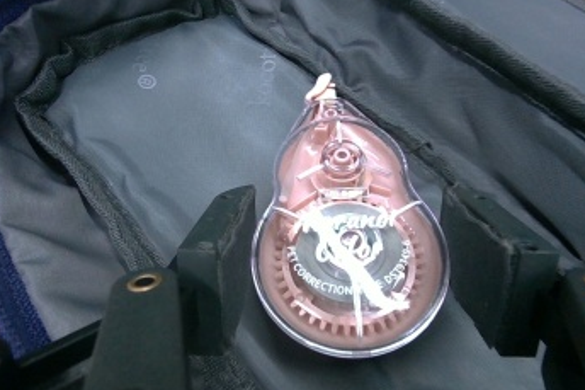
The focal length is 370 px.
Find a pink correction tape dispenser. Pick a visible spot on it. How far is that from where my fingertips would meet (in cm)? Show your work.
Where the fingertips would meet: at (344, 210), depth ≈ 11.2 cm
Pink correction tape dispenser: at (349, 264), depth ≈ 8.4 cm
Ahead = object depth − fingertip depth = 8.4 − 11.2 = -2.8 cm
Right of the fingertips ≈ -0.1 cm
Down from the fingertips ≈ 1.1 cm
Total distance = √(ahead² + right² + down²) = √((-2.8)² + (-0.1)² + 1.1²) = 3.0 cm
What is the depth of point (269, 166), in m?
0.133
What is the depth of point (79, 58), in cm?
14.2
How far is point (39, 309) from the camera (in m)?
0.084
